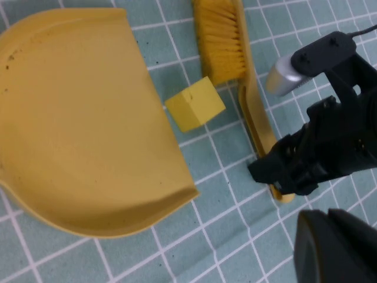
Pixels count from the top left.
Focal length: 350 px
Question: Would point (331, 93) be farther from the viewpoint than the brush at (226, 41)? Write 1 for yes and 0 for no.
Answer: 1

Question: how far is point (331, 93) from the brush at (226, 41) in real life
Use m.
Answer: Approximately 0.186 metres.

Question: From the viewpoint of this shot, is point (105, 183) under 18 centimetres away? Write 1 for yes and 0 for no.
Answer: 0

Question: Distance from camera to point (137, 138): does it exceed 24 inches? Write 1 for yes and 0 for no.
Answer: 0

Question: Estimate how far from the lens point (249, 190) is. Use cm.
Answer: Approximately 37.4 centimetres.

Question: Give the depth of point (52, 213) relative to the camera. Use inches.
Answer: Approximately 10.6 inches.

